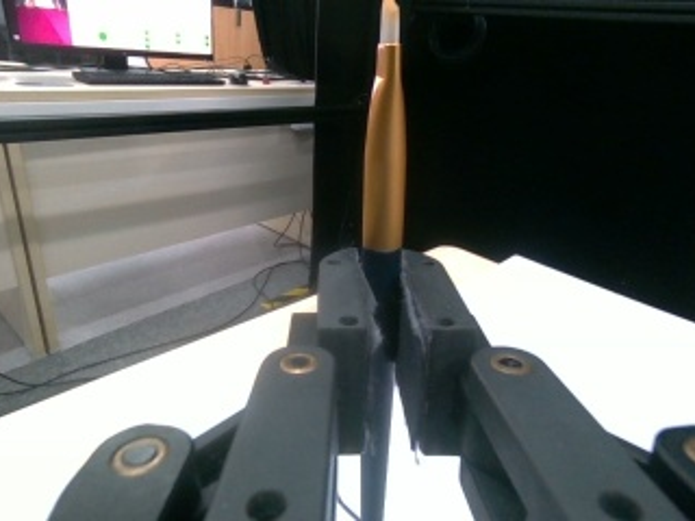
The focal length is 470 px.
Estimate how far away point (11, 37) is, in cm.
134.1
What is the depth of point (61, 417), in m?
0.330
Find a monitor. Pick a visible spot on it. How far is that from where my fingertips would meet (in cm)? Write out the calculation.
Where the fingertips would meet: at (373, 291), depth ≈ 11.4 cm
Monitor: at (103, 29), depth ≈ 146.0 cm
Ahead = object depth - fingertip depth = 146.0 - 11.4 = 134.6 cm
Right of the fingertips ≈ -72.9 cm
Down from the fingertips ≈ -73.0 cm
Straight-line distance = √(ahead² + right² + down²) = √(134.6² + (-72.9)² + (-73.0)²) = 169.6 cm
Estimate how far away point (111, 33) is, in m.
1.480
